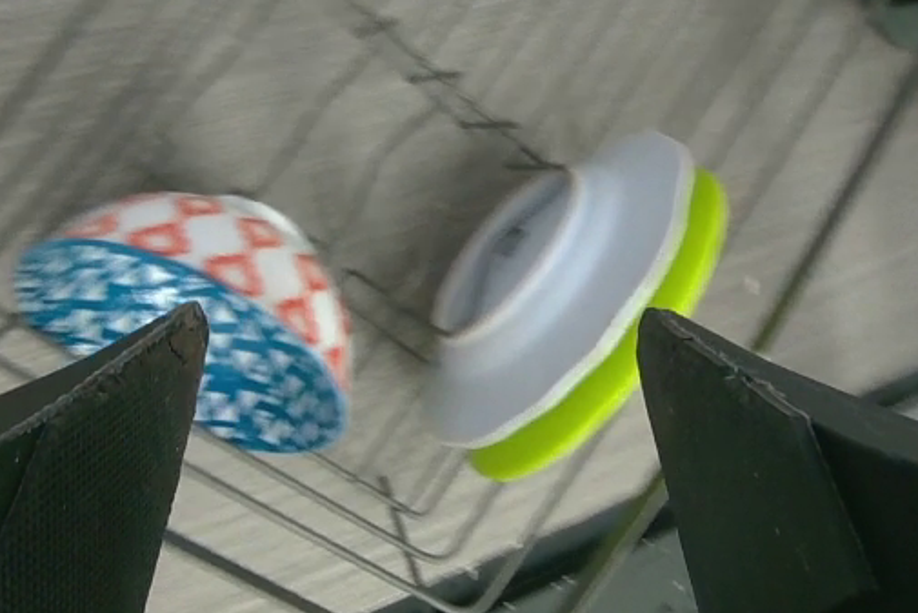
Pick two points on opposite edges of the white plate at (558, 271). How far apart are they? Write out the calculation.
True size ≈ 13.9 cm
Edge pixels: (436, 434), (661, 134)
Size in the image = √((661 - 436)² + (434 - 134)²) = 375 px
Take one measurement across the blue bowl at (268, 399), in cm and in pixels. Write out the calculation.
True size ≈ 11.3 cm
Edge pixels: (27, 250), (342, 429)
Size in the image = √((342 - 27)² + (429 - 250)²) = 362 px
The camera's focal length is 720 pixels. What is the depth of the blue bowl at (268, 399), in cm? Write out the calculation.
Depth = focal length × true size / size in the image = 720 × 11.3 / 362 = 22.5 cm
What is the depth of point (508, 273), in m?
0.26
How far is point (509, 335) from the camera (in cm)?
24.1
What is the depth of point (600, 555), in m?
0.27
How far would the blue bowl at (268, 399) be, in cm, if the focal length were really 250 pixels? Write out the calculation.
Depth = focal length × true size / size in the image = 250 × 11.3 / 362 = 7.8 cm
